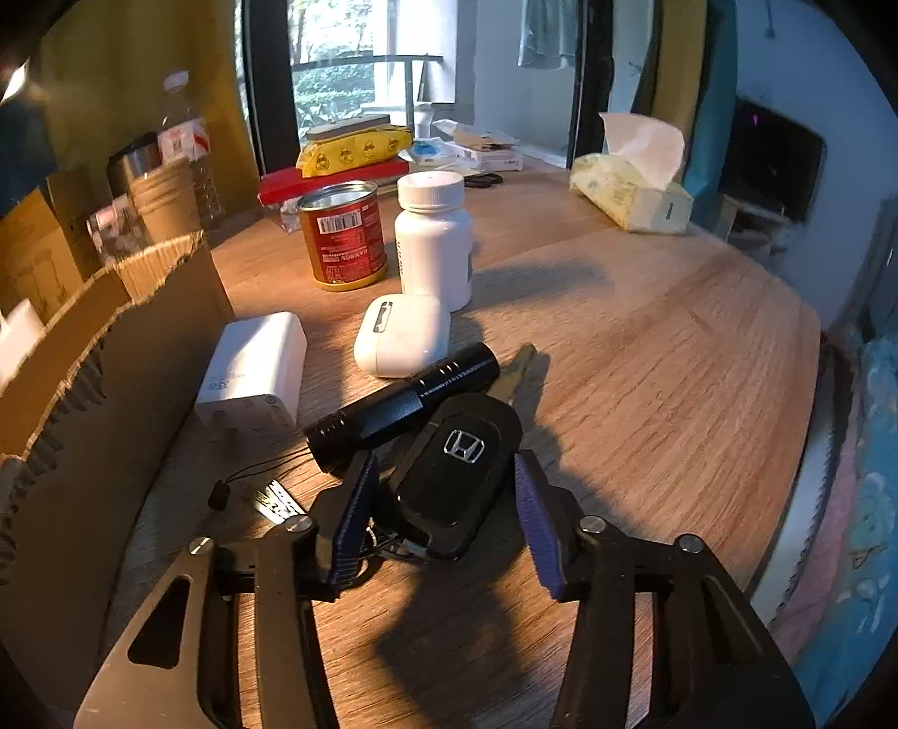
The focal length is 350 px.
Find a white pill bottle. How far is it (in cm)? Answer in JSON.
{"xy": [435, 234], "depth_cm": 16.5}
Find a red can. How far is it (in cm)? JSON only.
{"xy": [338, 216], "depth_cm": 18.7}
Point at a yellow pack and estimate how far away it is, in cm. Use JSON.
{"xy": [353, 150], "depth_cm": 33.2}
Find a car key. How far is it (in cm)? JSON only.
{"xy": [447, 481], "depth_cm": 11.0}
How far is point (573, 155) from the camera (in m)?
0.83
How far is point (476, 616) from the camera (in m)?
0.09
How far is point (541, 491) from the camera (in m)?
0.09
